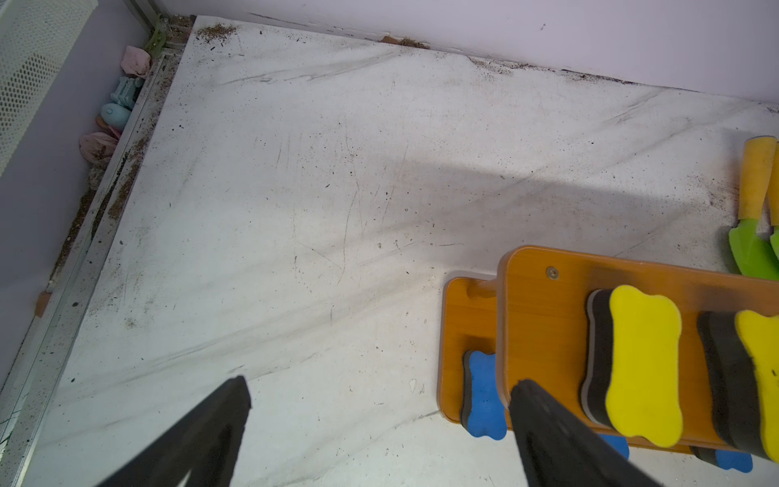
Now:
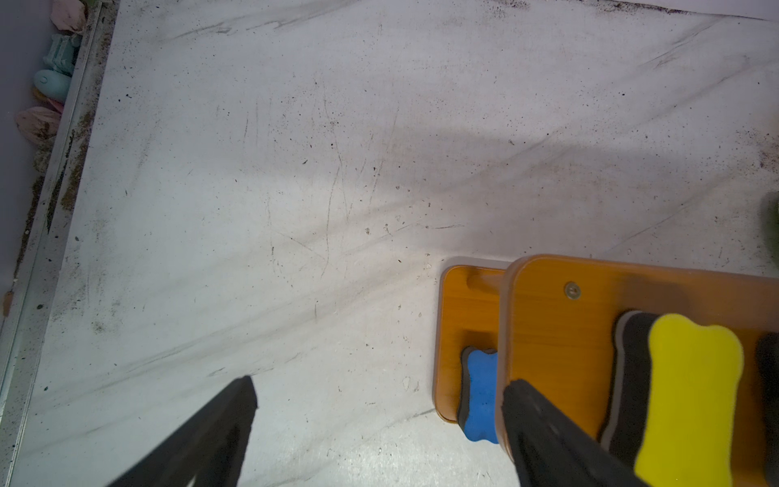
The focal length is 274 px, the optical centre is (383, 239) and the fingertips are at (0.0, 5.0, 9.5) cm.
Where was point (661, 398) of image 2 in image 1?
[622, 348]
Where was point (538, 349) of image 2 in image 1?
[528, 317]
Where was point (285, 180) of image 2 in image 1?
[310, 200]
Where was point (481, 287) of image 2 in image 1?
[480, 293]
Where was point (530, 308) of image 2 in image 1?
[521, 285]
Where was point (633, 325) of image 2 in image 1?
[599, 297]
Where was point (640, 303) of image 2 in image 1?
[605, 285]
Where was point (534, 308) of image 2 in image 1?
[524, 285]
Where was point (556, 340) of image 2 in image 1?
[542, 311]
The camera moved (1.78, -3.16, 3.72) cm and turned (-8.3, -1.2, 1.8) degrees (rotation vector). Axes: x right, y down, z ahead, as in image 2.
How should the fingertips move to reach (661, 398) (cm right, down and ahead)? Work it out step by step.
In image 1: (622, 348)
Lens distortion: small
Without the rotation = (622, 348) rotated by (8.3, 1.2, -1.8) degrees = (624, 298)
Parallax in y = 298 - 398 = -100 px
Pixels from centre = 298 - 239 = 59 px
Depth = (focal length * move down - pixels from centre * move ahead) / parallax = (274 * (-3.16) - 59 * 3.72) / (-100) = (-865.84 - 219.48) / (-100) = -1085.32 / (-100) = 10.9 cm
Right of the camera ≈ 11.1 cm
Down from the camera ≈ 6.0 cm
From the fingertips = (right, down, depth) - fingertips = (11.1, 6.0, 10.9) - (0.0, 5.0, 9.5) = (11.1, 1.0, 1.4) cm
If I closed now, would that point be between the fingertips? no
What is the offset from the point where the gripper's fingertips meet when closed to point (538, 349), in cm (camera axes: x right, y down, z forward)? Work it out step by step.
In image 1: (528, 317)
Lens distortion: small
Without the rotation = (528, 317) rotated by (8.3, 1.2, -1.8) degrees = (533, 272)
Parallax in y = 272 - 349 = -77 px
Pixels from centre = 272 - 239 = 33 px
Depth = (focal length * move down - pixels from centre * move ahead) / parallax = (274 * (-3.16) - 33 * 3.72) / (-77) = (-865.84 - 122.76) / (-77) = -988.6 / (-77) = 12.8 cm
Right of the camera ≈ 7.3 cm
Down from the camera ≈ 4.8 cm
From the fingertips = (right, down, depth) - fingertips = (7.3, 4.8, 12.8) - (0.0, 5.0, 9.5) = (7.3, -0.2, 3.3) cm
If I closed now, would that point be between the fingertips? no
